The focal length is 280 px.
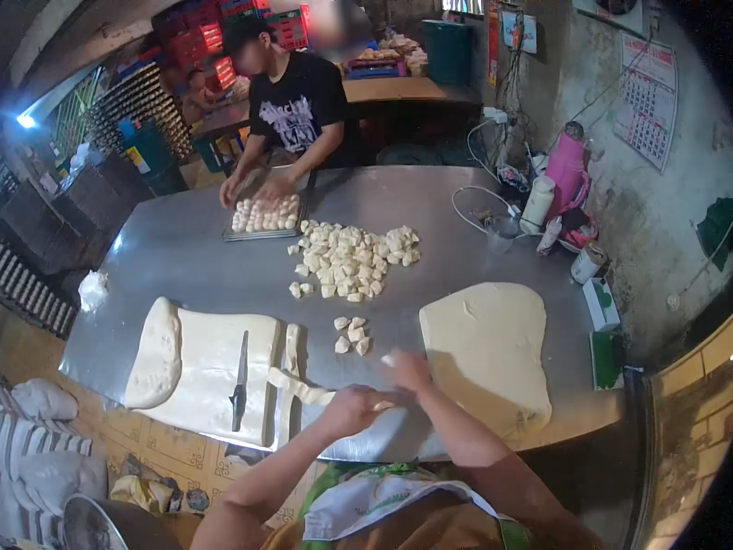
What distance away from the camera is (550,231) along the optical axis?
2.696 ft

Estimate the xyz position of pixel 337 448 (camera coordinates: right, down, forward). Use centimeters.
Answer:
(-6.1, 43.7, 61.1)

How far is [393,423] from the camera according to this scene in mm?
625

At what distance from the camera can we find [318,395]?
25.97 inches

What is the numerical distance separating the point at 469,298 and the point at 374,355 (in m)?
0.311

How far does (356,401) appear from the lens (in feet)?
1.401

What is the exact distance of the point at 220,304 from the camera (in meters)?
0.883

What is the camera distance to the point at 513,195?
3.616 ft

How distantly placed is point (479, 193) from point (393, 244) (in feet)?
1.755

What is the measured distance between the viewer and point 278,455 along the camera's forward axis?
37.7 centimetres

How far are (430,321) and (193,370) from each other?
722 millimetres

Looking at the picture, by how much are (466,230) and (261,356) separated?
2.862ft

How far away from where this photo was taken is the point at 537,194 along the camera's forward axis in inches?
33.42

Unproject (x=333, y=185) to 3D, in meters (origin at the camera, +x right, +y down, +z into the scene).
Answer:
(-0.156, -0.442, 1.330)

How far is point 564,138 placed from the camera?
2.808 feet

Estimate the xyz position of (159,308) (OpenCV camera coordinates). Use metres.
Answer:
(-0.728, 0.120, 0.795)

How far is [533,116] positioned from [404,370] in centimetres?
123.4
